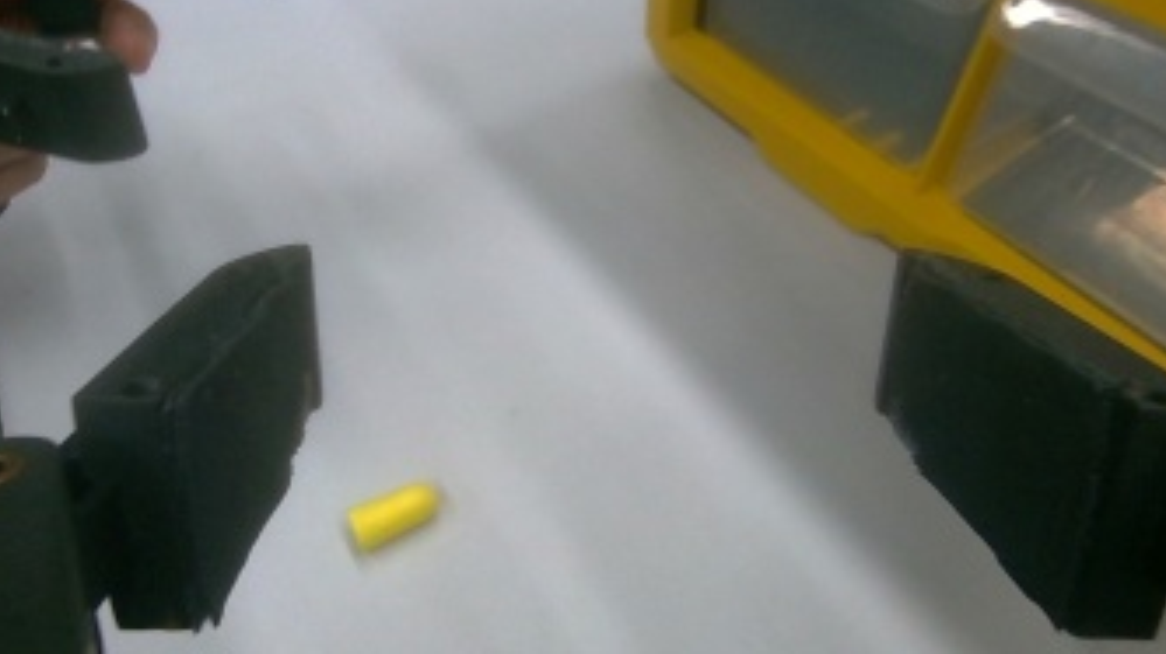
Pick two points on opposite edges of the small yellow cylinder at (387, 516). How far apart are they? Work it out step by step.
Physical size ≈ 2.5 cm
Edge pixels: (351, 535), (435, 493)
Size in pixels = √((435 - 351)² + (535 - 493)²) = 94 px
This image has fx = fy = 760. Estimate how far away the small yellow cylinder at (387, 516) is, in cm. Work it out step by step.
Depth = focal length · physical size / size in pixels = 760 · 2.5 / 94 = 20.2 cm
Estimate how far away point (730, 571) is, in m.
0.203
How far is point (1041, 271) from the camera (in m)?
0.232
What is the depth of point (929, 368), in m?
0.084
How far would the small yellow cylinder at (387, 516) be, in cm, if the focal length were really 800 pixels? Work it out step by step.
Depth = focal length · physical size / size in pixels = 800 · 2.5 / 94 = 21.3 cm
